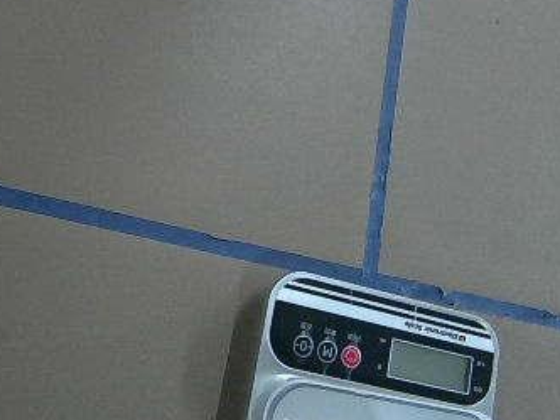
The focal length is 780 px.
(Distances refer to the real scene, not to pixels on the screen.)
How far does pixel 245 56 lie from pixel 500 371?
0.25 m

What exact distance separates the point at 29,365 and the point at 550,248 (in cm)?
33.5

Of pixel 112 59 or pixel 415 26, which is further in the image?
pixel 415 26

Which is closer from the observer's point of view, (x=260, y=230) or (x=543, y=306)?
(x=260, y=230)

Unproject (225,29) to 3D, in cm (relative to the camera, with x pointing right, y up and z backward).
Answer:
(-3.1, 10.4, -44.7)

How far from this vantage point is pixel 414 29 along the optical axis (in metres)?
0.50

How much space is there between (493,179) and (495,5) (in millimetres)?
117

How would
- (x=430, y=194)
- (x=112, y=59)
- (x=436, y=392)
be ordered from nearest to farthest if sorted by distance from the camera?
1. (x=112, y=59)
2. (x=436, y=392)
3. (x=430, y=194)

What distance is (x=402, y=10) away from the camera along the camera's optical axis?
501mm

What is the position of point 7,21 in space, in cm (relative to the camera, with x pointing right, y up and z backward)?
(-14.2, 9.9, -39.4)

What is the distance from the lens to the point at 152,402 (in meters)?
0.41

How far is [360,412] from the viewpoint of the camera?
0.43 meters

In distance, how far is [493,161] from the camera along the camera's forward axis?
1.699ft

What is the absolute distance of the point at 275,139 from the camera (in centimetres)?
45.4

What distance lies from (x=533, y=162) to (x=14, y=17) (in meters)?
0.34

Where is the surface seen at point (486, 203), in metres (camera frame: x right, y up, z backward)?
(0.129, 0.005, -0.512)

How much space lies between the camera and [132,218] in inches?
16.23

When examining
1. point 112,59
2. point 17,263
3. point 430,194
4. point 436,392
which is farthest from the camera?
point 430,194

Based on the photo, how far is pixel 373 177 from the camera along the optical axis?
47.9 centimetres

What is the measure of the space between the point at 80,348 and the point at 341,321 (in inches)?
5.59

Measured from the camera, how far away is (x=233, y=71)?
44.7cm

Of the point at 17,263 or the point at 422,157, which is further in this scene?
the point at 422,157

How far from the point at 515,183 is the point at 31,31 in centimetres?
31.6
